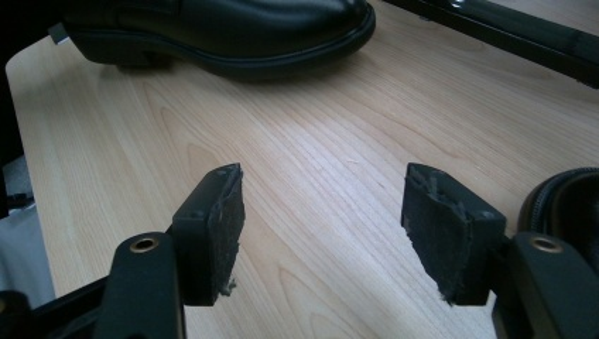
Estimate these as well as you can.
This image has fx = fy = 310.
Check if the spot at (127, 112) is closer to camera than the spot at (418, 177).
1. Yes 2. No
2. No
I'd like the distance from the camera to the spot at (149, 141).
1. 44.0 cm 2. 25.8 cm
2. 25.8 cm
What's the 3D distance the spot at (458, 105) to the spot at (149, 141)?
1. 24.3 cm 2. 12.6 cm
1. 24.3 cm
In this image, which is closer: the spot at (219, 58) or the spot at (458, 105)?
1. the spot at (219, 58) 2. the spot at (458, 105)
2. the spot at (458, 105)
